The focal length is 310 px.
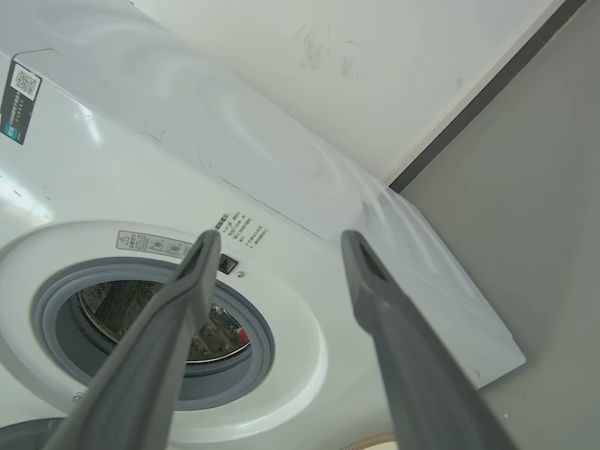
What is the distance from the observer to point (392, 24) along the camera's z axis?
0.75 meters

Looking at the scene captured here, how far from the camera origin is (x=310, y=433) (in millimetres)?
563

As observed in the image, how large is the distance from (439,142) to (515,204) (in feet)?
1.06

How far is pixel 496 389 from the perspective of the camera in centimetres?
51.7

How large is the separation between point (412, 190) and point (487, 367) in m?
0.58

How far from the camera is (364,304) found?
90 mm

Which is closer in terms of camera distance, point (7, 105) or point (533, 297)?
point (7, 105)

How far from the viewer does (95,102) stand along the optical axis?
23.9 cm

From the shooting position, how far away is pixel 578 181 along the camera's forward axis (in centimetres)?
57.4

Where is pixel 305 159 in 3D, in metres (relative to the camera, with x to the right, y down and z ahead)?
(0.009, -0.112, 0.527)

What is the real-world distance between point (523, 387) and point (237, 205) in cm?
52.4

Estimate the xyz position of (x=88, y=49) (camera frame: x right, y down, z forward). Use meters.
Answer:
(-0.222, -0.185, 0.300)

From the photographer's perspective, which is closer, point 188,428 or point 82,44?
point 82,44

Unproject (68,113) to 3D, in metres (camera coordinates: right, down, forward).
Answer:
(-0.193, -0.093, 0.238)

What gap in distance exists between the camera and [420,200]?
908 mm

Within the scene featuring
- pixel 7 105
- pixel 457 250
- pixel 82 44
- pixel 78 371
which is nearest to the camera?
pixel 7 105

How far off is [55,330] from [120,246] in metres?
0.21

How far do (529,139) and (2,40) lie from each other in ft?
2.91

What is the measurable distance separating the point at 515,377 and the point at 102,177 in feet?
2.10

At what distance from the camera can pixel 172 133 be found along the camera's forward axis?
287 millimetres

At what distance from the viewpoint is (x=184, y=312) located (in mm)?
80

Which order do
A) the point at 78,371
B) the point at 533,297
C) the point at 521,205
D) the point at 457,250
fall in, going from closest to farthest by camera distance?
the point at 78,371 → the point at 533,297 → the point at 521,205 → the point at 457,250

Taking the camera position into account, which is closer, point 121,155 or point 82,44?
point 121,155
